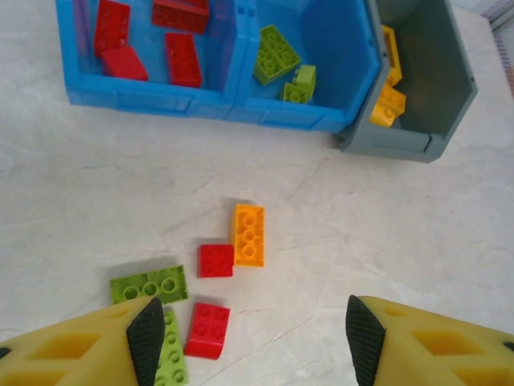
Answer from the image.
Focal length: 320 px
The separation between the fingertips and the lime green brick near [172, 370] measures 22.5 cm.
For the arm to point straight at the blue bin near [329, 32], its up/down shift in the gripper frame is 8.2 cm up.
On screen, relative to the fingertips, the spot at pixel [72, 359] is lower.
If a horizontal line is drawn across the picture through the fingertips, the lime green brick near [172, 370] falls below it.
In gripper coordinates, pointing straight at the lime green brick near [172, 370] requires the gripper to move down.
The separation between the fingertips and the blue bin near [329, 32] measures 40.8 cm.
